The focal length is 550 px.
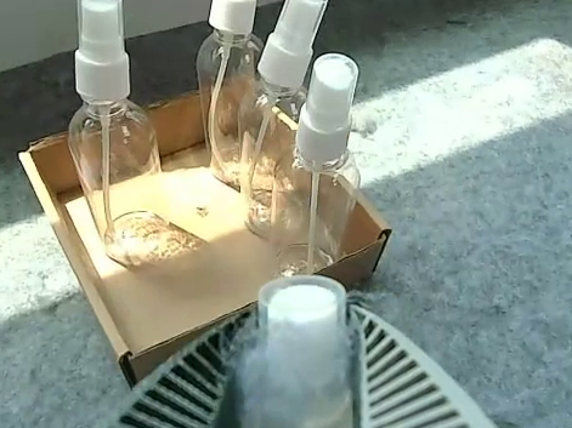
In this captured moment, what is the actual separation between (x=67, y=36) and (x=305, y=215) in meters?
0.276

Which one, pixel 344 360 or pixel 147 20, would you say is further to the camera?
pixel 147 20

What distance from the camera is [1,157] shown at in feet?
1.139

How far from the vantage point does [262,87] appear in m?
0.263

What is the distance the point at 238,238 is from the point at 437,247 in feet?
0.385

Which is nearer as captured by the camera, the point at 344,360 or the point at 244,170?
the point at 344,360

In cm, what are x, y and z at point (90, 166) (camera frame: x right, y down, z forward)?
(-9.1, -2.2, 25.6)

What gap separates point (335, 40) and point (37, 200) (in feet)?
0.824

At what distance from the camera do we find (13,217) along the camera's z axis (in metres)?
0.320

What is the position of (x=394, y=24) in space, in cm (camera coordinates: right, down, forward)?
(8.8, -15.3, 45.4)

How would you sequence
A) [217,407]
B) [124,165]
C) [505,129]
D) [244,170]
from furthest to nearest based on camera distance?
[505,129] → [244,170] → [124,165] → [217,407]

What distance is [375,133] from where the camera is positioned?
37.7 cm

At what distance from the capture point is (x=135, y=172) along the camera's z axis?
0.270 meters

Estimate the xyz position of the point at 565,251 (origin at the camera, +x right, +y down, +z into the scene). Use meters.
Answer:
(0.166, 0.022, 0.325)

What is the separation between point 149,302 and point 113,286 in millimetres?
22

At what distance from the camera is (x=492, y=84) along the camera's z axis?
0.415 meters

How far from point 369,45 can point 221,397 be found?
15.00 inches

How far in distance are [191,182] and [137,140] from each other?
0.282 ft

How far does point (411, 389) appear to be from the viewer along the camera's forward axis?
0.326 ft

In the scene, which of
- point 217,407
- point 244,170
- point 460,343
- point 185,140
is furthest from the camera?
point 185,140

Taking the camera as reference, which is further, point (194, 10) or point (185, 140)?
point (194, 10)

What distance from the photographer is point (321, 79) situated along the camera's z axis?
201 mm

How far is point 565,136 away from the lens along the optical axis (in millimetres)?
385
